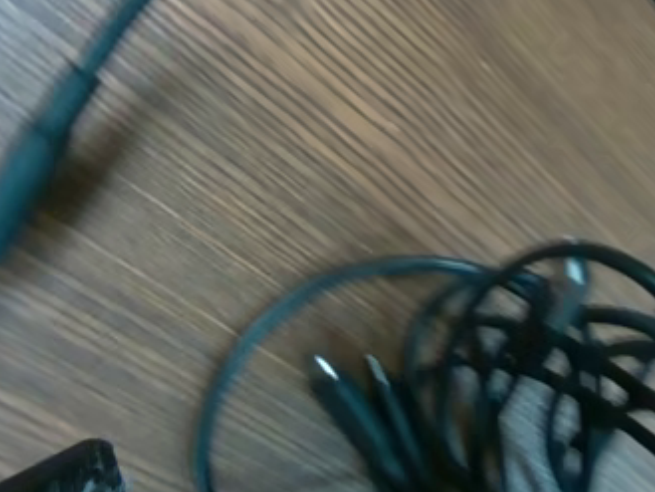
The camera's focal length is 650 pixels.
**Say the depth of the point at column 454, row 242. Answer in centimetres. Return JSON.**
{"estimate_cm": 17.4}

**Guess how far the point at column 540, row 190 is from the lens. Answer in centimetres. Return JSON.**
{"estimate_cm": 18.2}

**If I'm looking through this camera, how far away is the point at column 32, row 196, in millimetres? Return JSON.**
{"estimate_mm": 144}

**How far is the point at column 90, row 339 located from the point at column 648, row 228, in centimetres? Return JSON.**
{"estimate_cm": 16.2}

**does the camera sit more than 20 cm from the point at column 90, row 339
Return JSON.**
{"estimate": false}

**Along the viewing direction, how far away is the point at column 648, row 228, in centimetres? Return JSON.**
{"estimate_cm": 19.5}

